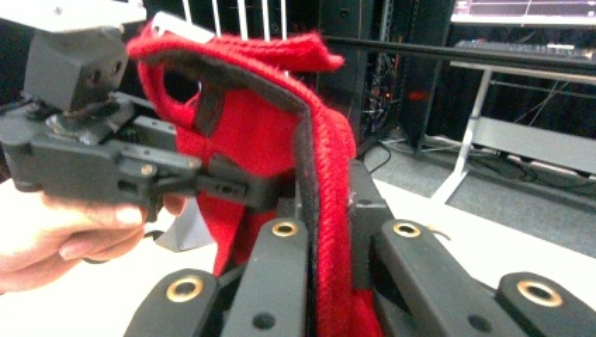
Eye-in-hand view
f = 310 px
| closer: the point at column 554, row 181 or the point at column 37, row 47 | the point at column 37, row 47 |
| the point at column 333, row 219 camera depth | 72 mm |
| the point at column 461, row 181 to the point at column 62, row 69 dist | 1950 mm |
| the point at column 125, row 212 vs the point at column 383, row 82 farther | the point at column 383, row 82 |
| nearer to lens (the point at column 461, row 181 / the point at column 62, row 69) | the point at column 62, row 69 |
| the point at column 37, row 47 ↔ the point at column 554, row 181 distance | 2264 mm |
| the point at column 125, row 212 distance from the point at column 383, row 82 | 2111 mm |
